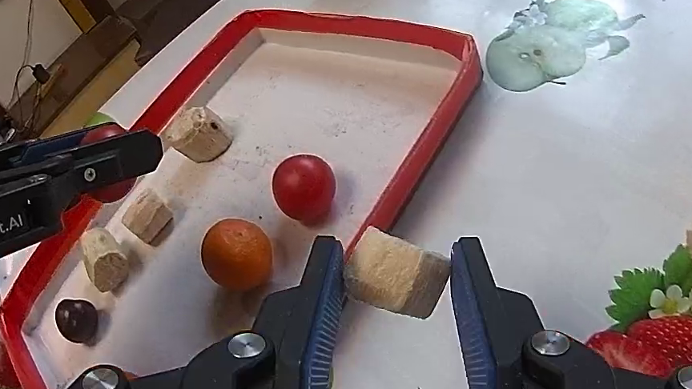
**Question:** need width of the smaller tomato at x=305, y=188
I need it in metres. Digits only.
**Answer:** 0.033

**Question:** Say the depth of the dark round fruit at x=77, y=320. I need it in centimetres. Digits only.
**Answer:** 22.4

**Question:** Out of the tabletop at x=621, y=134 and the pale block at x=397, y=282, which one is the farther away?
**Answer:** tabletop

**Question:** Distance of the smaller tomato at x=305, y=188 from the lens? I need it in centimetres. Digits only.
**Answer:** 23.2

